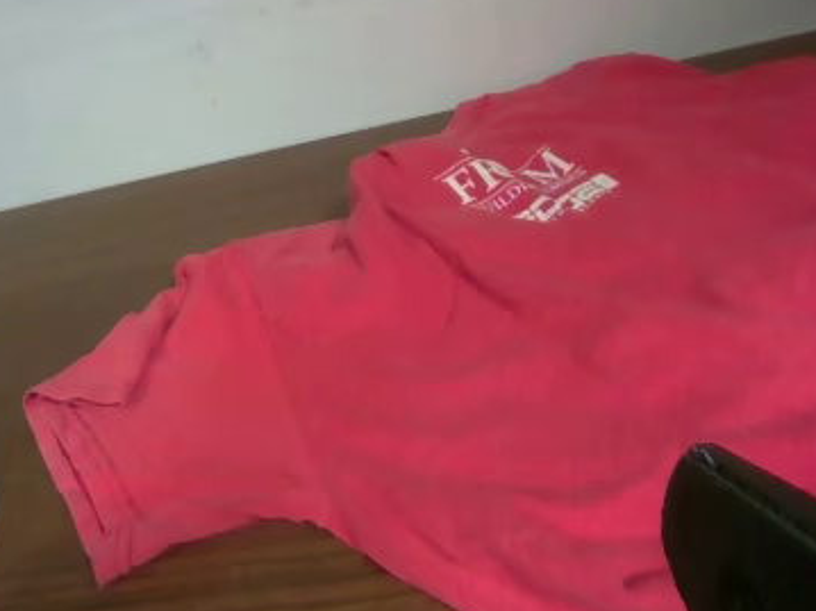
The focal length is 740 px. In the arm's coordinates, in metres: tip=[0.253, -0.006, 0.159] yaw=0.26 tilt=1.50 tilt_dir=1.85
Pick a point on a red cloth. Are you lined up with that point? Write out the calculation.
Red cloth: at (683, 257)
Where the gripper would land if lowered vertically: below the image
Offset right in the image ≈ 0.150 m
Offset up in the image ≈ 0.257 m
Image right, in the arm's axes = (cos(yaw), sin(yaw)) = (cos(0.26), sin(0.26)) = (0.966, 0.257)
Image up, in the arm's axes = (-sin(yaw), cos(yaw)) = (-0.257, 0.966)
Move = offset right × image right + offset up × image up = 0.150 × (0.966, 0.257) + 0.257 × (-0.257, 0.966) = (0.079, 0.287) m
New position = tip + move = (0.253, -0.006) + (0.079, 0.287) = (0.332, 0.281) m
Distance to move = √(0.079² + 0.287²) = 0.298 m
Lined up (within 0.02 m)? 0.298 ≥ 0.02, so no
